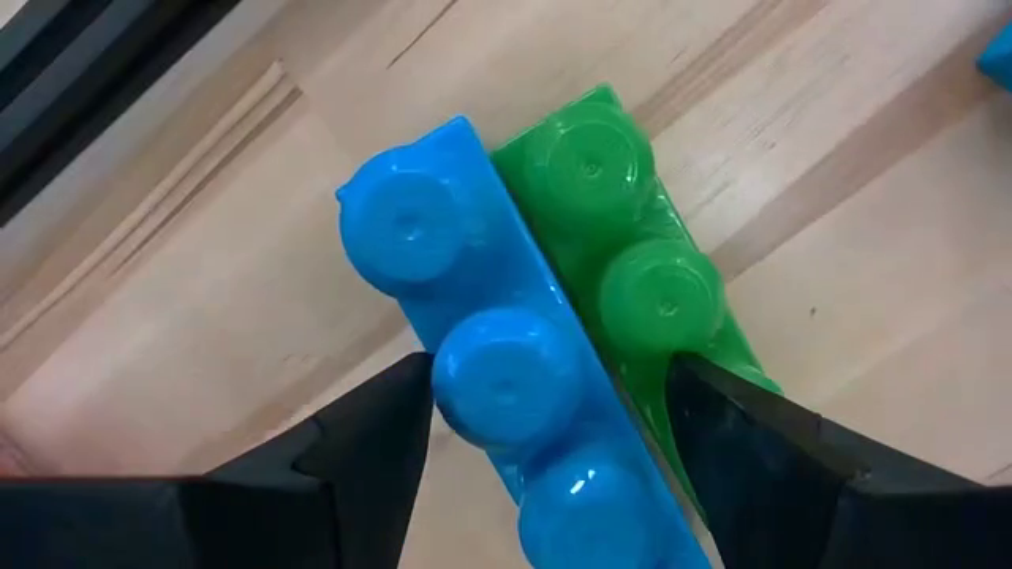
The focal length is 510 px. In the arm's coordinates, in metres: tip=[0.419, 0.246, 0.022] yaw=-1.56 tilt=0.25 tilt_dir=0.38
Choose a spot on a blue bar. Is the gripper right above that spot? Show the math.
Blue bar: pixel (492, 372)
Spot straight below the gripper: (556, 378)
Gap right in the picture ~ -0.010 m
Gap up in the picture ~ 0.010 m
Picture right, in the arm's axes = (cos(yaw), sin(yaw)) = (cos(-1.56), sin(-1.56)) = (0.011, -1.000)
Picture up, in the arm's axes = (-sin(yaw), cos(yaw)) = (1.000, 0.011)
Move = gap right * picture right + gap up * picture up = -0.010 * (0.011, -1.000) + 0.010 * (1.000, 0.011) = (0.010, 0.010) m
Goal = tip + move = (0.419, 0.246) + (0.010, 0.010) = (0.429, 0.256) m
Distance to move = sqrt(0.010**2 + 0.010**2) = 0.014 m
Lined up (within 0.02 m)? 0.014 < 0.02, so yes
